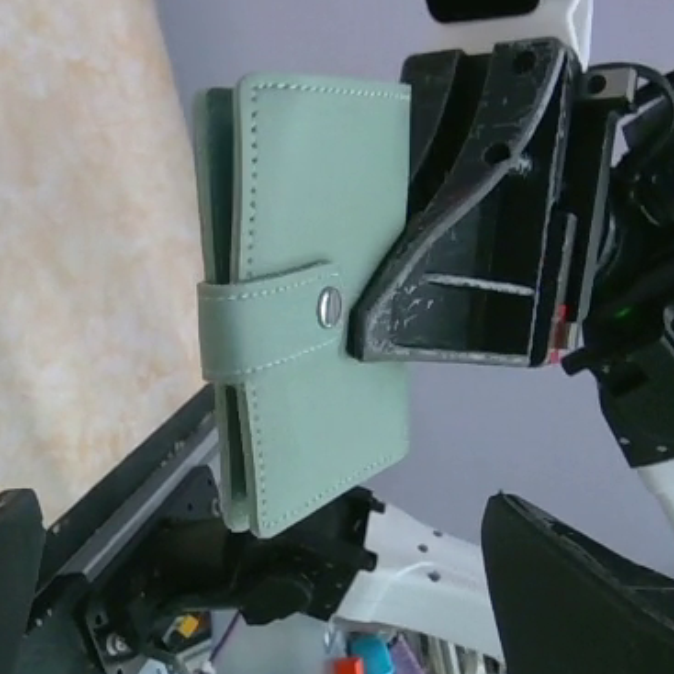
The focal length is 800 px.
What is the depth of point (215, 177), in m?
0.170
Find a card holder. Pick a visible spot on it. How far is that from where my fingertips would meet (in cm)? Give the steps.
Where the fingertips would meet: at (255, 515), depth ~ 14.9 cm
Card holder: at (298, 136), depth ~ 17.6 cm
Ahead = object depth - fingertip depth = 17.6 - 14.9 = 2.7 cm
Right of the fingertips ~ 1.0 cm
Down from the fingertips ~ -8.0 cm
Distance = sqrt(ahead**2 + right**2 + down**2) = sqrt(2.7**2 + 1.0**2 + (-8.0)**2) = 8.5 cm
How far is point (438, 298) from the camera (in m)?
0.232
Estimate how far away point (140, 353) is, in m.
0.578
